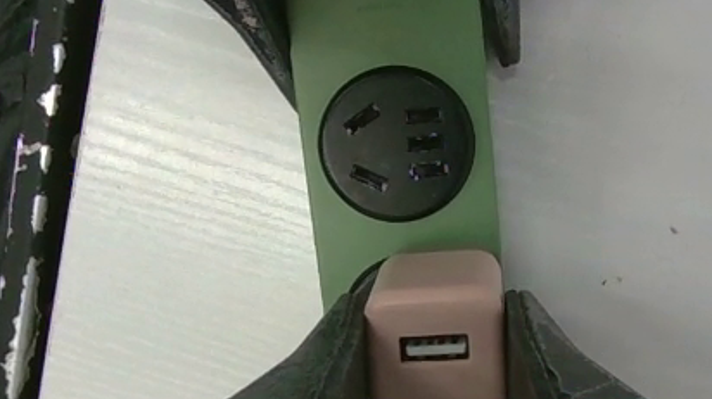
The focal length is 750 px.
- In a y-up frame laid over the photo, is the y component of the offset vector from the pink USB plug toward the socket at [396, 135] positive or negative?
(A) positive (B) negative
- (A)
- If a horizontal line swept up the image from its bottom edge, which would it touch first, the socket or the pink USB plug?
(A) the pink USB plug (B) the socket
- (A)
